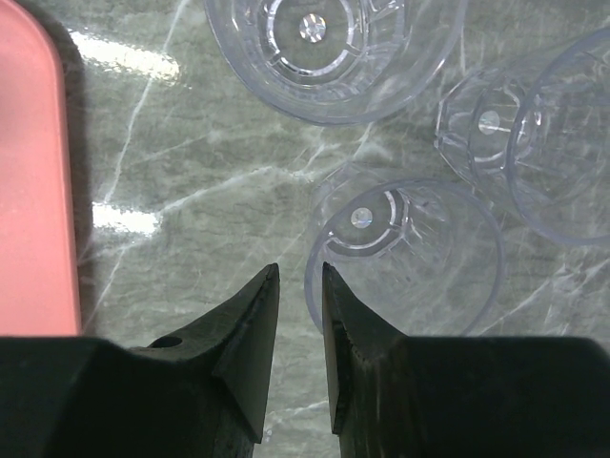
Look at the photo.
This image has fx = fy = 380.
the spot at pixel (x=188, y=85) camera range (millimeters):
200
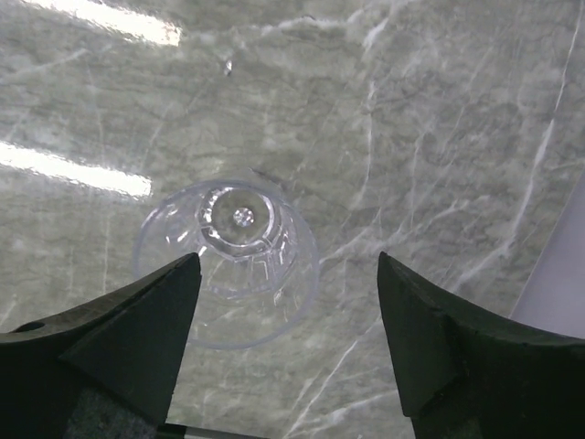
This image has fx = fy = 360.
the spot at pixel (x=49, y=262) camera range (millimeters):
246
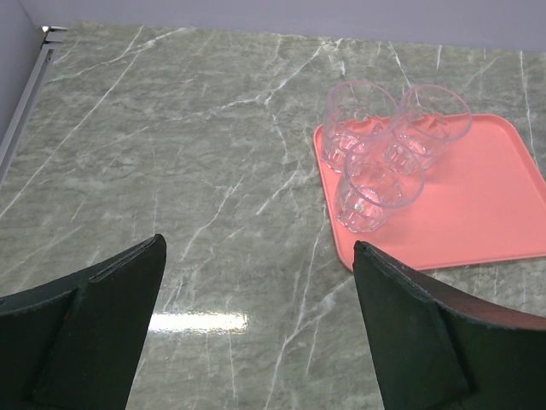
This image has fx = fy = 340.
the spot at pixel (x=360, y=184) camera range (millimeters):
434
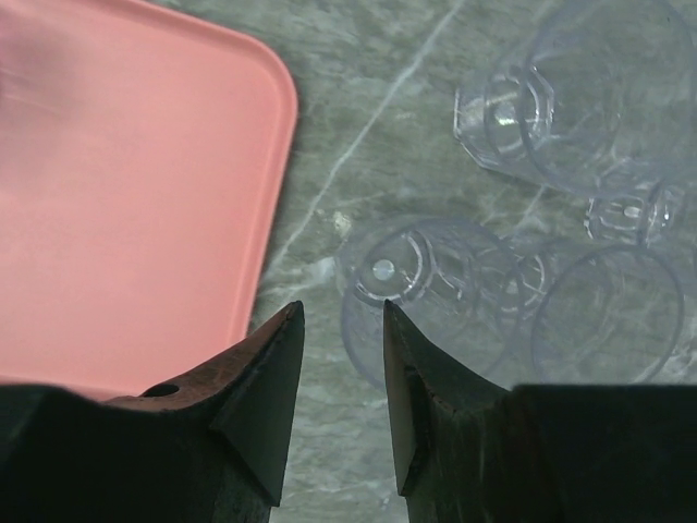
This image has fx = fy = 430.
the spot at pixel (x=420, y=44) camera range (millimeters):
243
